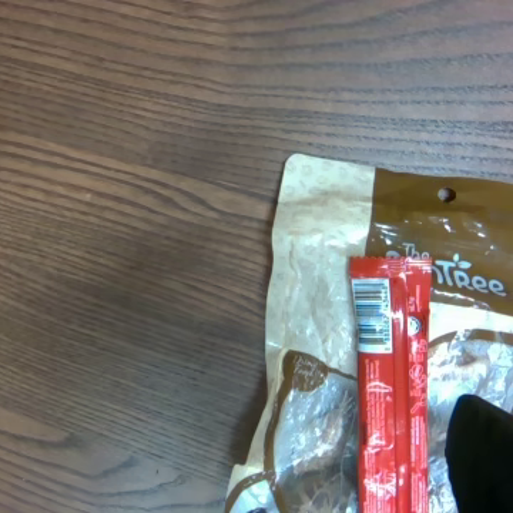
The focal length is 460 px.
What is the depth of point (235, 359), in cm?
25.3
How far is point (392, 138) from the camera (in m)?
0.23
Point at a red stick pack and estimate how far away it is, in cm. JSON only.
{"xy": [391, 280], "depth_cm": 20.3}
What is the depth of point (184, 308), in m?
0.26
